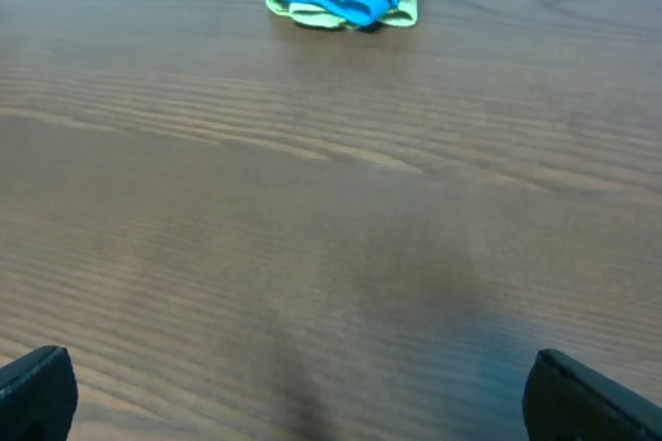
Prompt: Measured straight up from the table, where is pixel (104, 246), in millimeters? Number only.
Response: 0

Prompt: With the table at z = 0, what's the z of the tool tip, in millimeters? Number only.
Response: 129

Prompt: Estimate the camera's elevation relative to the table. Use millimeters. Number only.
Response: 221

